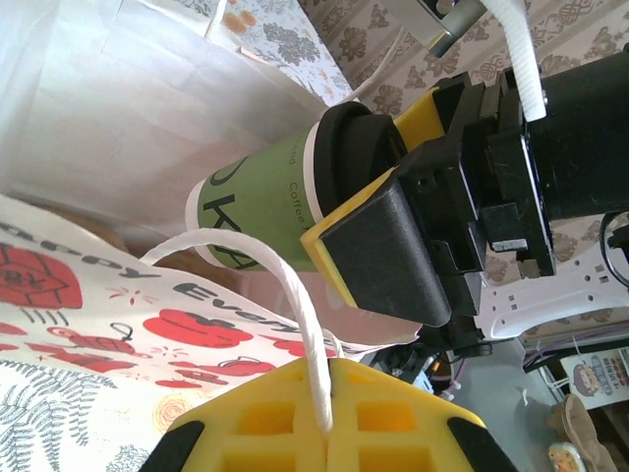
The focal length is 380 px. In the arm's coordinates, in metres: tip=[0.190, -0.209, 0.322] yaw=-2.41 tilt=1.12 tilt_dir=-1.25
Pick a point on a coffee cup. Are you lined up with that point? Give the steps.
Coffee cup: at (259, 211)
Spot straight below the gripper: (84, 432)
Error right in the image ≈ 0.014 m
Error up in the image ≈ 0.089 m
Image right, in the arm's axes = (cos(yaw), sin(yaw)) = (cos(-2.41), sin(-2.41)) = (-0.744, -0.668)
Image up, in the arm's axes = (-sin(yaw), cos(yaw)) = (0.668, -0.744)
Move = error right × image right + error up × image up = 0.014 × (-0.744, -0.668) + 0.089 × (0.668, -0.744) = (0.049, -0.076) m
Goal = tip + move = (0.190, -0.209) + (0.049, -0.076) = (0.239, -0.285) m
Distance to move = √(0.049² + (-0.076)²) = 0.090 m
Lined up (within 0.02 m)? 0.090 ≥ 0.02, so no
